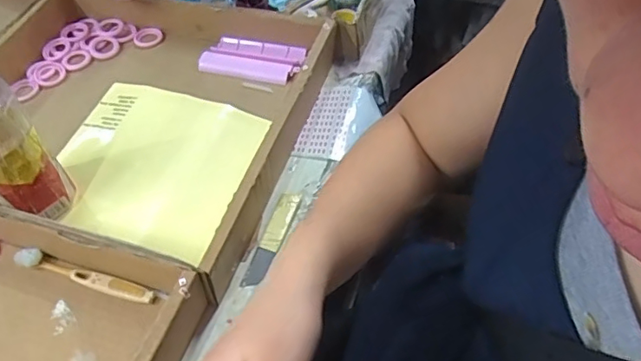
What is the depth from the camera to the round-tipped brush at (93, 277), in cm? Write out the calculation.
Edges: (15, 252), (156, 299)
True span across the line of sight ≈ 13.0 cm
Span in the image = √((156 − 15)² + (299 − 252)²) = 149 px
Focal length ≈ 530 px
Depth = focal length × true span ÷ span in the image = 530 × 13.0 ÷ 149 = 46.2 cm
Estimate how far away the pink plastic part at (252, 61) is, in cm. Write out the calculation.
Edges: (201, 53), (302, 67)
True span across the line of sight ≈ 12.1 cm
Span in the image = √((302 − 201)² + (67 − 53)²) = 102 px
Depth = focal length × true span ÷ span in the image = 530 × 12.1 ÷ 102 = 62.9 cm
